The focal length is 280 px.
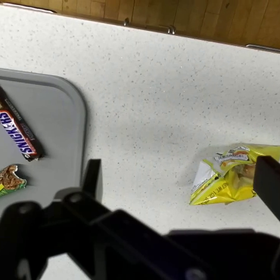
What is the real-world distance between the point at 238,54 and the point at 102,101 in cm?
20.6

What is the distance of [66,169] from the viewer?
0.48 metres

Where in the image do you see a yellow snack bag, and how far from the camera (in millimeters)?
[223,190], 399 millimeters

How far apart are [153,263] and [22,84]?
0.41 meters

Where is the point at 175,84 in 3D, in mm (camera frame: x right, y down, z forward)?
(52, -82, 420)

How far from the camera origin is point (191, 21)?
118.5 cm

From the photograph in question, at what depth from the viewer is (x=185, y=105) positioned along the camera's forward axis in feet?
1.42

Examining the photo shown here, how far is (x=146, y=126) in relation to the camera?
448 millimetres

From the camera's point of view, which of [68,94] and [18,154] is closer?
[68,94]

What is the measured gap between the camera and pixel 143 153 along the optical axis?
1.540ft

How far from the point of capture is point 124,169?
19.01 inches

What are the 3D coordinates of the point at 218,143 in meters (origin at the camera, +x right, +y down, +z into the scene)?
(0.124, 0.006, 0.460)

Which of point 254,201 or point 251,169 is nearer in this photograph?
point 251,169

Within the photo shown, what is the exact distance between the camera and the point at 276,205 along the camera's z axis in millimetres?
142

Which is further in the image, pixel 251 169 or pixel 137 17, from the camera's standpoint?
pixel 137 17

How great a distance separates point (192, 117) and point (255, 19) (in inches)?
37.68

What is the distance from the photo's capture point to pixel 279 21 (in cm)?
118.7

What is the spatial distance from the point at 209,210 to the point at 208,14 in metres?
0.93
